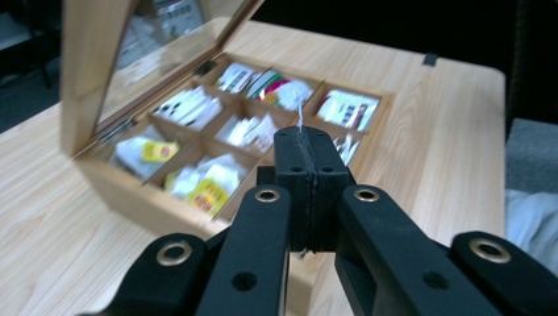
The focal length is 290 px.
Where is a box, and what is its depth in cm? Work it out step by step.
Location: (117, 91)
Edges: (62, 119), (384, 119)
Apparent span = 384 - 62 = 322 px
Actual span ≈ 27.1 cm
Depth = focal length * actual span / apparent span = 290 * 27.1 / 322 = 24.4 cm
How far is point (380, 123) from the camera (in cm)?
27.3
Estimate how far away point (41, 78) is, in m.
1.815
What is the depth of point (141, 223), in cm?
27.1
